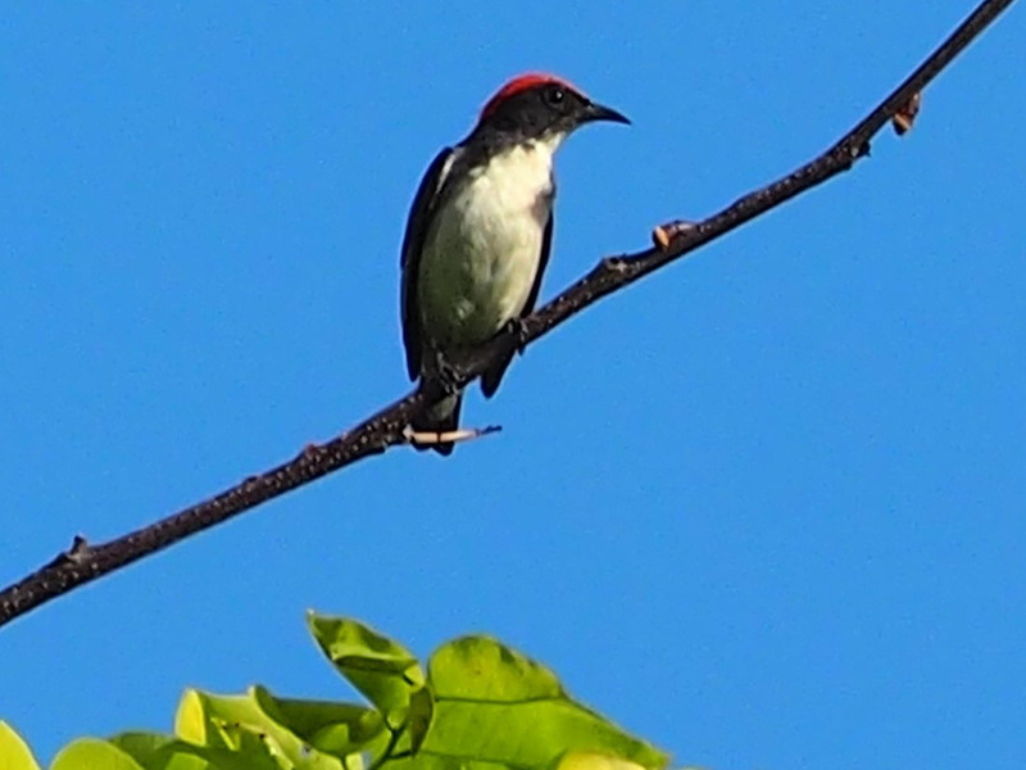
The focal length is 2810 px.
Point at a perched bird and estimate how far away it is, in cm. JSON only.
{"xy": [484, 231], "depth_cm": 56.5}
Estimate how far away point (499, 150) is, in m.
0.58
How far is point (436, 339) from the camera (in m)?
0.58
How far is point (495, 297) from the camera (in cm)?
57.0
